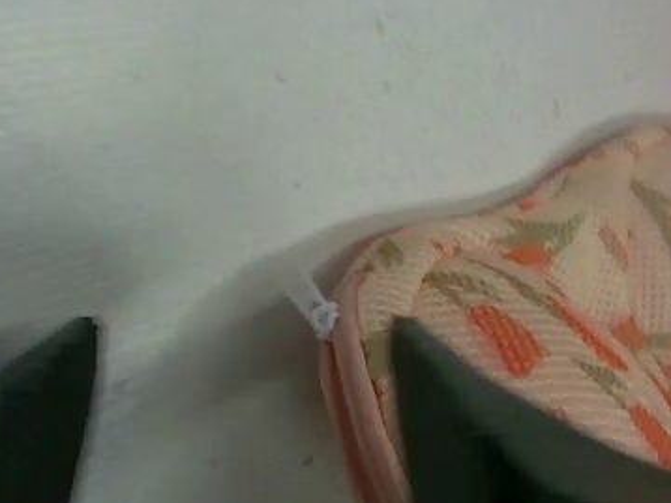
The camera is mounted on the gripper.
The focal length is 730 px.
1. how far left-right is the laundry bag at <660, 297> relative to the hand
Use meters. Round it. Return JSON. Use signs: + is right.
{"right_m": 0.13}
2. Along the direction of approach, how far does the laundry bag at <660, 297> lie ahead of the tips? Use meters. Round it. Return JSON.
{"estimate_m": 0.06}
